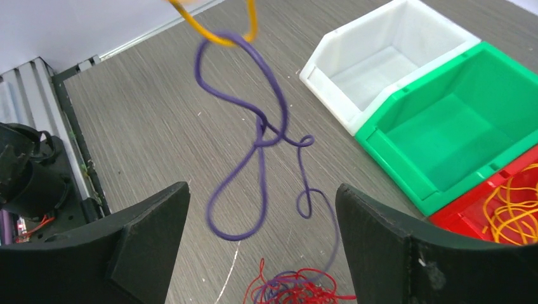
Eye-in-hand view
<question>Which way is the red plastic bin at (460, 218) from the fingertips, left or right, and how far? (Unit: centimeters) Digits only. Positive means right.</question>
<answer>+19.1</answer>
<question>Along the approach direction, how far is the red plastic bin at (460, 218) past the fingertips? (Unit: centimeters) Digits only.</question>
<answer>3.9</answer>
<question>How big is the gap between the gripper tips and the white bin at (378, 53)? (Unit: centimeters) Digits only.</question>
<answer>37.9</answer>
